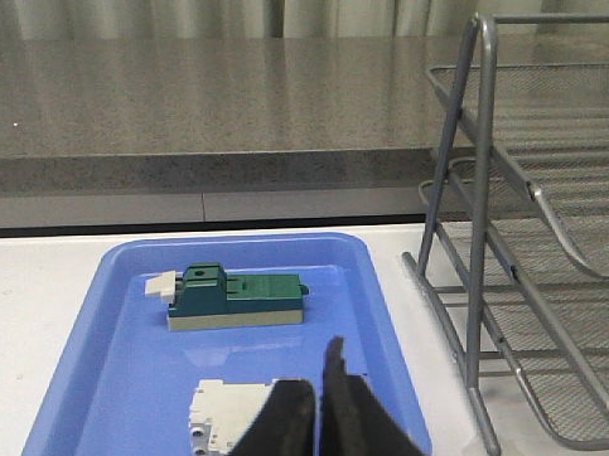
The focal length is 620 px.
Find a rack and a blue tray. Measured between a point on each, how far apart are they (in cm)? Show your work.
Rack: at (481, 227), depth ≈ 42.6 cm
Blue tray: at (104, 379), depth ≈ 49.4 cm
Offset across the image ≈ 30.5 cm
Depth offset = 49.4 − 42.6 = 6.8 cm
Straight-line distance = √(offset across the image² + depth offset²) = √(30.5² + 6.8²) = 31.2 cm
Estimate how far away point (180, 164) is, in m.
0.67
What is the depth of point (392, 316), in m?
0.57
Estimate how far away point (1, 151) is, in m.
0.67
